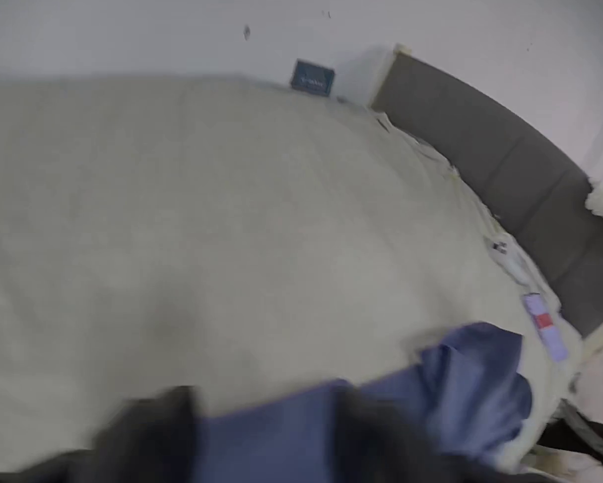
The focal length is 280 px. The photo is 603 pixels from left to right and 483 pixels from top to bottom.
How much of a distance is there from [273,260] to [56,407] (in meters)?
0.266

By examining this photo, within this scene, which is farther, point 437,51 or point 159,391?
point 437,51

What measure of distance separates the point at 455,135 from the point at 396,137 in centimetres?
19.5

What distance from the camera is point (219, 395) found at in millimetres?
199

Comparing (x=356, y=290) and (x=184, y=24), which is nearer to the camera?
(x=356, y=290)

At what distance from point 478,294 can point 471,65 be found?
1.469 meters

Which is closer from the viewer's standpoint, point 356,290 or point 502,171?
point 356,290

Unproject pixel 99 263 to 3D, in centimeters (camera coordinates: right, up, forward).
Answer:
(-20.3, -1.9, 23.3)

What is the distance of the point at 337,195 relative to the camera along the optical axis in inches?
18.62

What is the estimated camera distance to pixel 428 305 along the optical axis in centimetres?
36.8

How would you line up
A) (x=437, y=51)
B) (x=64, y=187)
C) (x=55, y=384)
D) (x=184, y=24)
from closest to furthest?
(x=55, y=384) < (x=64, y=187) < (x=184, y=24) < (x=437, y=51)

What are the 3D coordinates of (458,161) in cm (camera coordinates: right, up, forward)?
(49.1, 25.3, 77.6)

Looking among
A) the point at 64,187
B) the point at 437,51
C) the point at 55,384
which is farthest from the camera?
the point at 437,51

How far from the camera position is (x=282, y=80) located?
100.9cm

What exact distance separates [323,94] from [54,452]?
4.286ft

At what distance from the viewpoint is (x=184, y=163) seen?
1.293ft

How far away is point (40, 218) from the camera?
0.232 meters

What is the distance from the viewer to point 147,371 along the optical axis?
18.8cm

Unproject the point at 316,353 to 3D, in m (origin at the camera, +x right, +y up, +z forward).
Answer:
(0.016, -0.109, 0.260)

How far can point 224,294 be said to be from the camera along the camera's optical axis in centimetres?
26.8

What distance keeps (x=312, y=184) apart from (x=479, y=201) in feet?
1.694

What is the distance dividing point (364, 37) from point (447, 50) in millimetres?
505

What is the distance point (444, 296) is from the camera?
15.58 inches
